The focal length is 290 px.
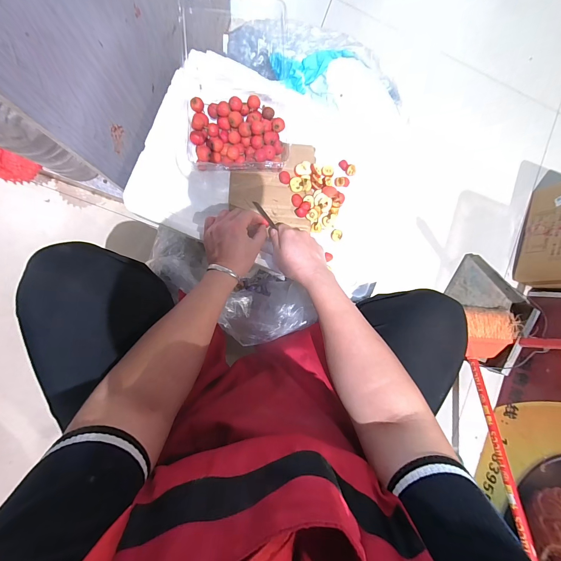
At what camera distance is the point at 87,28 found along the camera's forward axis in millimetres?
340

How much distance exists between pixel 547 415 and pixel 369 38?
1.155 meters

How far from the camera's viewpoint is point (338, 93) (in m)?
0.553

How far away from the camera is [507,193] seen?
0.930m

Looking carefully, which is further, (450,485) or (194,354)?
(194,354)

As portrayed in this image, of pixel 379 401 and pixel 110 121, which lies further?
pixel 110 121

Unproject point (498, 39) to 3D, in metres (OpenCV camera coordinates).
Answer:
(0.682, -0.752, 0.919)

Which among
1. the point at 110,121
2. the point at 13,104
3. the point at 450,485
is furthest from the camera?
the point at 110,121

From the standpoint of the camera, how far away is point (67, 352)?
0.335 meters

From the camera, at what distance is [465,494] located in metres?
0.246

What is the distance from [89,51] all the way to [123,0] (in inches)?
3.70

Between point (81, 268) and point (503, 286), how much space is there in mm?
1063

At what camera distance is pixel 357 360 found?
1.182ft

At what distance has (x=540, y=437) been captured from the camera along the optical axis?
2.524ft

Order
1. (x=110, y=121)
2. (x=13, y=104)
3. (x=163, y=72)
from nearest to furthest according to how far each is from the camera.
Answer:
(x=13, y=104)
(x=110, y=121)
(x=163, y=72)

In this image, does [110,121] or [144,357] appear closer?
[144,357]

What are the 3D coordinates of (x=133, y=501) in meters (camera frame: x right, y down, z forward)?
(-0.113, 0.170, 0.226)

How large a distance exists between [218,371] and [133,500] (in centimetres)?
23.0

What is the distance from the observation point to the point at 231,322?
0.534 metres

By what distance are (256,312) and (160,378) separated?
24.1 cm

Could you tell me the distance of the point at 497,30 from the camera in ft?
3.000

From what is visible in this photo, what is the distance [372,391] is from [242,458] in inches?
6.46

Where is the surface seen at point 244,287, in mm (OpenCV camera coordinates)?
(-68, 13, 556)
